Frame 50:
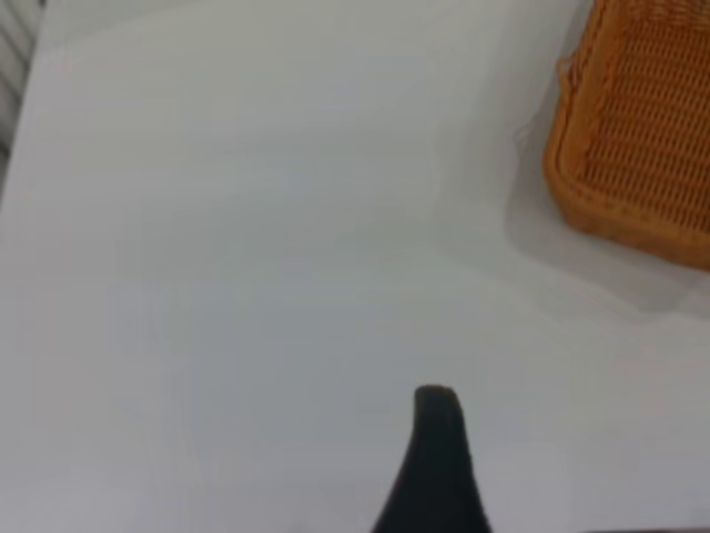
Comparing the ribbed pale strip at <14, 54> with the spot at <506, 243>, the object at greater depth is the ribbed pale strip at <14, 54>.
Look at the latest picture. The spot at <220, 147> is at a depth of 59.5 cm.
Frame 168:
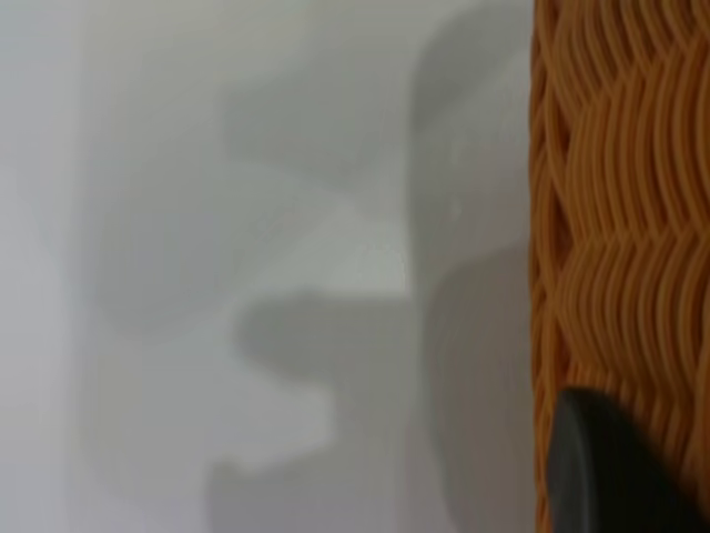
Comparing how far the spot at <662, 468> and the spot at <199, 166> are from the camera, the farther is the spot at <199, 166>.
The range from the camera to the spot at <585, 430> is 10.7 cm.
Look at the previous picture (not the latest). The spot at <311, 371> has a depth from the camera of 51.9 cm.
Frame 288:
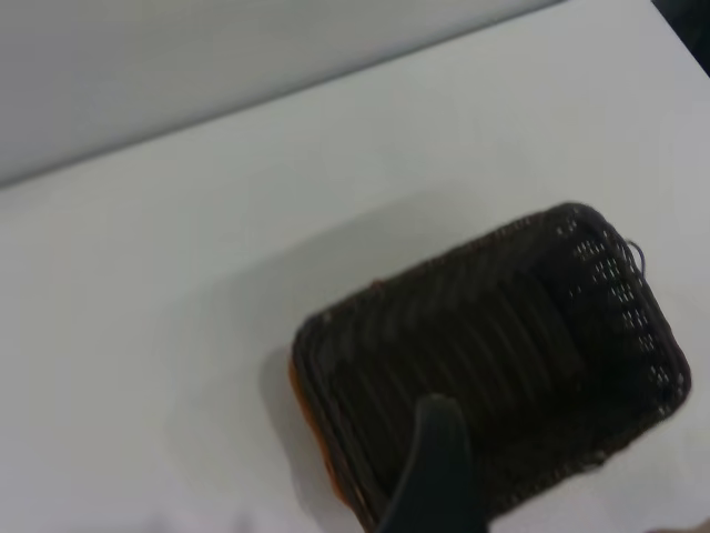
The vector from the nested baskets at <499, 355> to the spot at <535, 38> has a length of 42.1 cm.
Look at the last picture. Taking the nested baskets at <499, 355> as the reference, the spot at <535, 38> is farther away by 19.6 cm.
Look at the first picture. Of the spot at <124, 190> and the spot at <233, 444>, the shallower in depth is the spot at <233, 444>.
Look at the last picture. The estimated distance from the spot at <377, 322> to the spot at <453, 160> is 25.7 cm.
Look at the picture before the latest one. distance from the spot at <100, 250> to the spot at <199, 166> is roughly 4.9 cm
